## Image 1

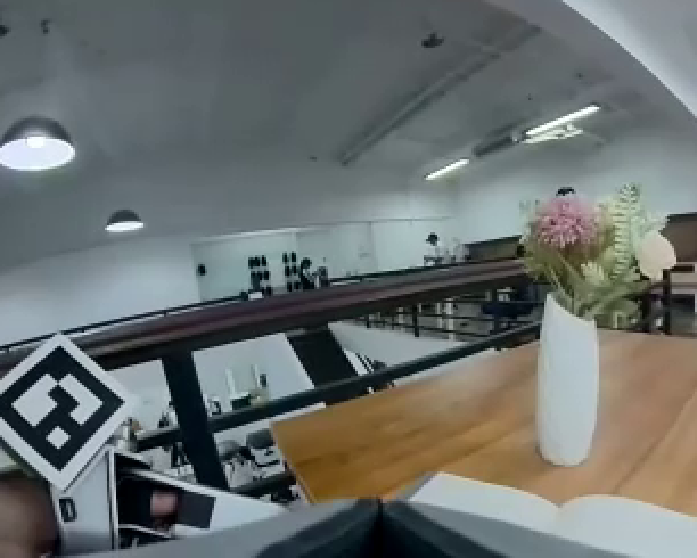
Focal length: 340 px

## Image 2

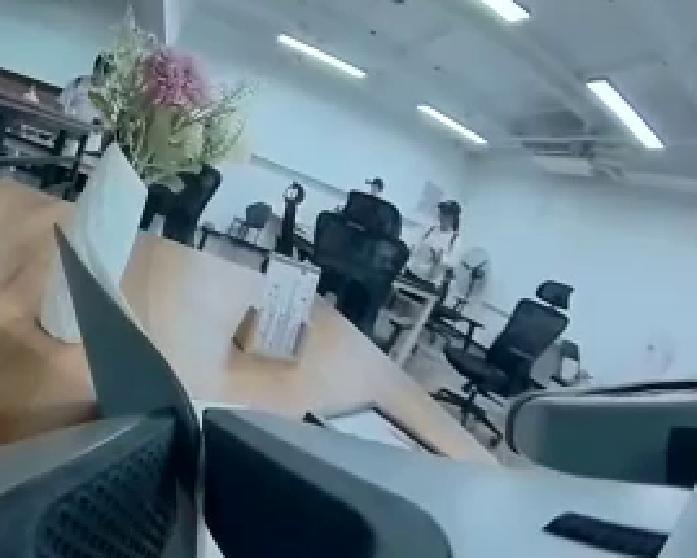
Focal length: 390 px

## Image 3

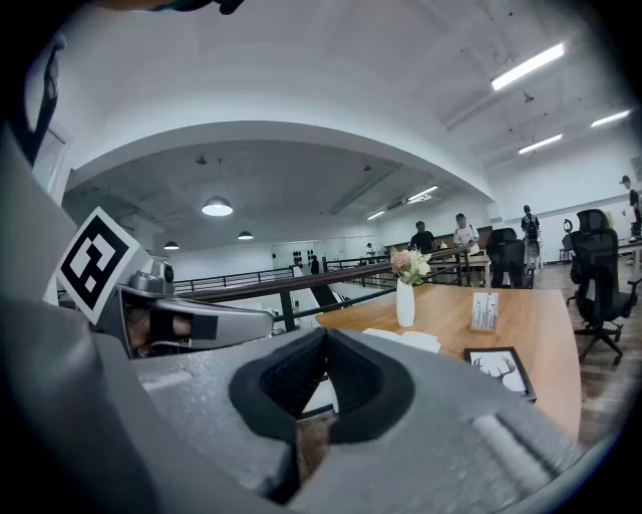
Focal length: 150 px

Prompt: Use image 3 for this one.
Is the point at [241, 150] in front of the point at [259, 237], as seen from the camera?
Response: yes

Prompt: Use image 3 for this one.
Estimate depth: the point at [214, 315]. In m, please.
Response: approximately 0.10 m

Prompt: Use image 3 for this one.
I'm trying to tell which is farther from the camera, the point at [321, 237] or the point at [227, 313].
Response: the point at [321, 237]

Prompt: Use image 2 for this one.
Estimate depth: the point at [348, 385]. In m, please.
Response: approximately 0.62 m

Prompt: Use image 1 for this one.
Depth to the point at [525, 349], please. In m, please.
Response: approximately 0.83 m

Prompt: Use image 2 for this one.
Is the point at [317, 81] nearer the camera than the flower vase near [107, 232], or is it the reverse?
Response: the flower vase near [107, 232]

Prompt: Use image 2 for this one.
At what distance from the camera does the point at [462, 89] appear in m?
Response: approximately 5.61 m

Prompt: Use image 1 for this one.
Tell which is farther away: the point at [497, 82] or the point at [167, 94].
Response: the point at [497, 82]

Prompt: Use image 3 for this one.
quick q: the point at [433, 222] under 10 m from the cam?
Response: yes

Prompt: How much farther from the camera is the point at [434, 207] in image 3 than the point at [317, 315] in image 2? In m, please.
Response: 3.90 m

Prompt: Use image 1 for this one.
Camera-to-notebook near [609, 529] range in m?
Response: approximately 0.21 m

